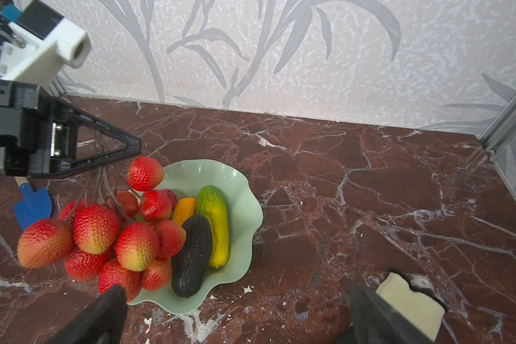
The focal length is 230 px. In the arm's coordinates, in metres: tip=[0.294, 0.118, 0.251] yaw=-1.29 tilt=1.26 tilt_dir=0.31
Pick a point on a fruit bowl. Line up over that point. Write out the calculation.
Fruit bowl: pixel (189, 175)
Going straight down, the gripper lands: below the image
Error right in the image ≈ -0.098 m
Error up in the image ≈ 0.248 m
Image right, in the arm's axes = (cos(yaw), sin(yaw)) = (cos(-1.29), sin(-1.29)) = (0.277, -0.961)
Image up, in the arm's axes = (-sin(yaw), cos(yaw)) = (0.961, 0.277)
Move = error right × image right + error up × image up = -0.098 × (0.277, -0.961) + 0.248 × (0.961, 0.277) = (0.211, 0.163) m
New position = tip + move = (0.294, 0.118) + (0.211, 0.163) = (0.505, 0.281) m
Length of the move = √(0.211² + 0.163²) = 0.267 m
Lined up already (within 0.02 m)? 0.267 ≥ 0.02, so no
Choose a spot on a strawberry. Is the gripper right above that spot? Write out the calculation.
Strawberry: pixel (45, 244)
Going straight down, the gripper lands: below the image
Error right in the image ≈ -0.150 m
Error up in the image ≈ 0.054 m
Image right, in the arm's axes = (cos(yaw), sin(yaw)) = (cos(-1.29), sin(-1.29)) = (0.277, -0.961)
Image up, in the arm's axes = (-sin(yaw), cos(yaw)) = (0.961, 0.277)
Move = error right × image right + error up × image up = -0.150 × (0.277, -0.961) + 0.054 × (0.961, 0.277) = (0.010, 0.159) m
New position = tip + move = (0.294, 0.118) + (0.010, 0.159) = (0.304, 0.277) m
Length of the move = √(0.010² + 0.159²) = 0.159 m
Lined up (within 0.02 m)? 0.159 ≥ 0.02, so no
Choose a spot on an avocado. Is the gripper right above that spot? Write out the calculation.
Avocado: pixel (189, 262)
Going straight down, the gripper lands: below the image
Error right in the image ≈ -0.070 m
Error up in the image ≈ 0.088 m
Image right, in the arm's axes = (cos(yaw), sin(yaw)) = (cos(-1.29), sin(-1.29)) = (0.277, -0.961)
Image up, in the arm's axes = (-sin(yaw), cos(yaw)) = (0.961, 0.277)
Move = error right × image right + error up × image up = -0.070 × (0.277, -0.961) + 0.088 × (0.961, 0.277) = (0.065, 0.092) m
New position = tip + move = (0.294, 0.118) + (0.065, 0.092) = (0.359, 0.210) m
Length of the move = √(0.065² + 0.092²) = 0.113 m
Lined up (within 0.02 m)? 0.113 ≥ 0.02, so no
